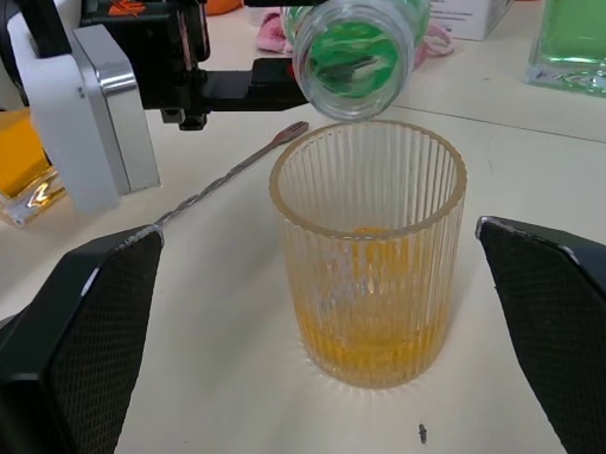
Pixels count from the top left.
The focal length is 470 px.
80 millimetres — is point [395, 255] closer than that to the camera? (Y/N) N
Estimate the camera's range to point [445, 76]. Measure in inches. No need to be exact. 15 inches
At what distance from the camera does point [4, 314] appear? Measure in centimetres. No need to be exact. 25 centimetres
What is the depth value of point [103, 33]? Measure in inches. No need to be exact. 6 inches
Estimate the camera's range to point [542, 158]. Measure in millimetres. 300 millimetres
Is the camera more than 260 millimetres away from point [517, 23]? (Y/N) Y
